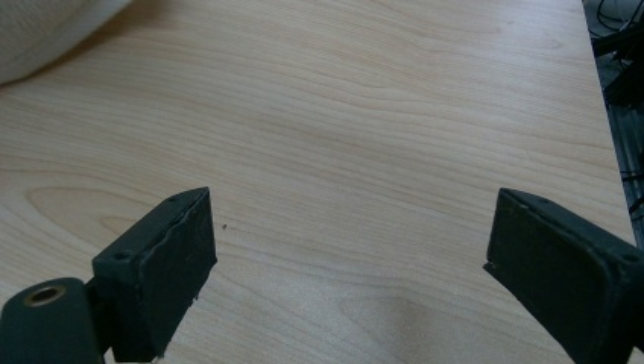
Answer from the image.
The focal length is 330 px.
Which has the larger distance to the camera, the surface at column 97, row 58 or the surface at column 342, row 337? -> surface at column 97, row 58
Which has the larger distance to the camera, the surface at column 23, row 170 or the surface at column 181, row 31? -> surface at column 181, row 31
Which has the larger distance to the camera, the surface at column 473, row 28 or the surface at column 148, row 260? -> surface at column 473, row 28
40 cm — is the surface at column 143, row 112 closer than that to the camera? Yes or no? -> yes
